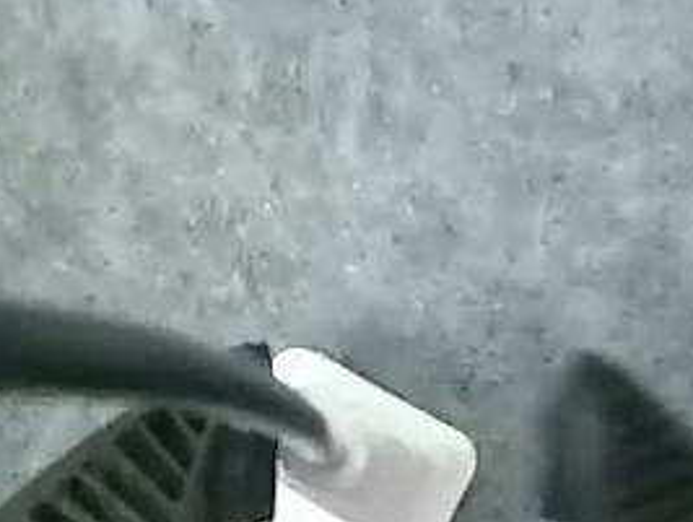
What is the distance between the camera and the spot at pixel (24, 164)?
=> ~179 mm.
What is the distance between the camera and the spot at pixel (473, 105)?
=> ~172 mm.
What is the distance between the camera and the spot at pixel (471, 146)?
=> ~172 mm.
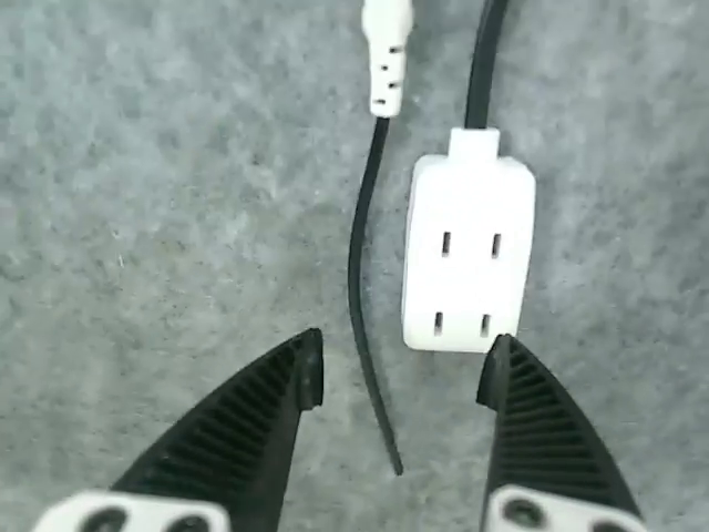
What is the distance between the camera and the white plug seen at (384, 55)?
=> ~122 mm.
What is the distance between the camera and the spot at pixel (625, 257)?
=> ~153 mm.
What is the distance between the camera and the spot at pixel (650, 204)?
=> ~145 mm.
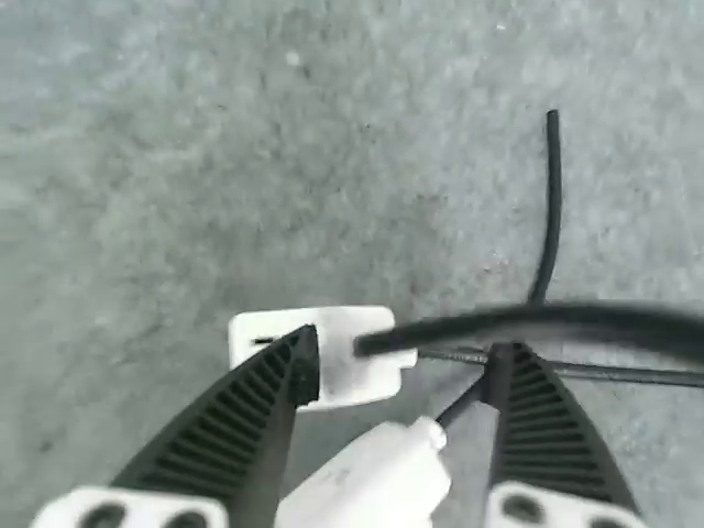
What is the distance between the camera and the spot at pixel (393, 52)?
=> ~179 mm.
What is the distance between the camera and the white socket seen at (341, 385)?
=> ~153 mm.
What is the distance between the camera and the spot at pixel (682, 29)?
=> ~194 mm.
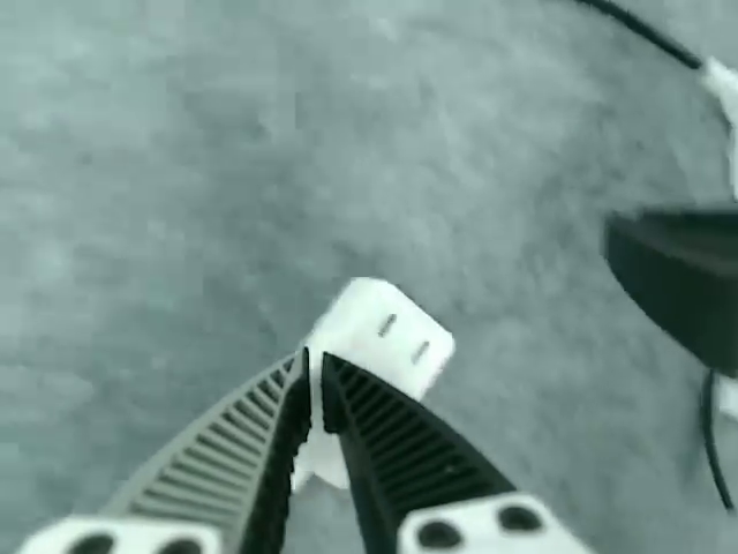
What is the distance between the camera and the spot at pixel (272, 485)?
=> ~92 mm.
What is the distance between the camera and the spot at pixel (340, 388)?
=> ~112 mm.
What is the distance between the camera and the spot at pixel (285, 435)?
=> ~101 mm.
